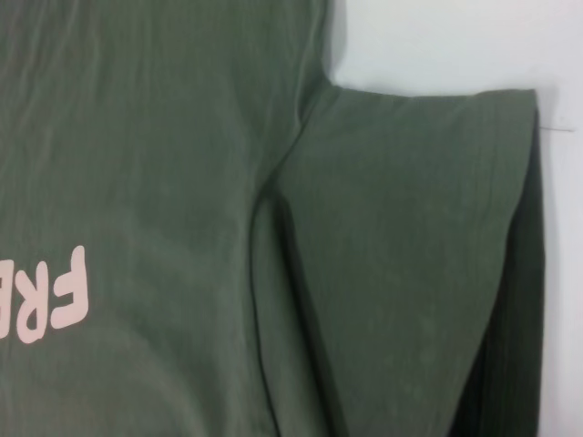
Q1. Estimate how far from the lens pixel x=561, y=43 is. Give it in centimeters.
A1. 21.0 centimeters

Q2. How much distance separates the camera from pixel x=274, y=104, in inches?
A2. 10.6 inches

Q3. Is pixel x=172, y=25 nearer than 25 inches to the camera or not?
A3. yep

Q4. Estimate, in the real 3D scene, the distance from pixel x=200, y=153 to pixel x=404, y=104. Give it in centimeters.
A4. 11.4 centimeters

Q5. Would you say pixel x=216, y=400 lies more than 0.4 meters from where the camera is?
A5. nope

